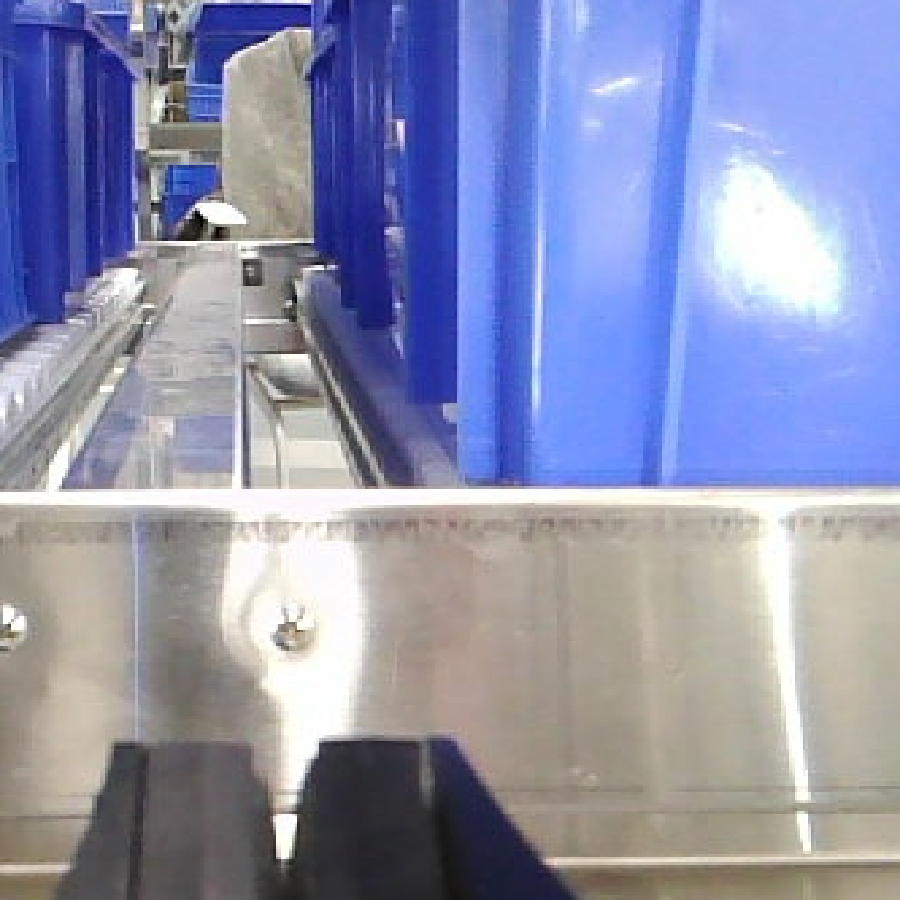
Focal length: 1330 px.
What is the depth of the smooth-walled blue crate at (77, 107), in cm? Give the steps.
Physical size ≈ 16.7 cm
Endpoints: (77, 4), (77, 287)
Size in the image = 287 - 4 = 283 px
Distance from the camera = focal length * physical size / size in the image = 1330 * 16.7 / 283 = 78.5 cm
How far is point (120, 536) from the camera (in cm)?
26.4
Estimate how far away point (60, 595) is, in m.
0.27
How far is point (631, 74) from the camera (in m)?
0.27
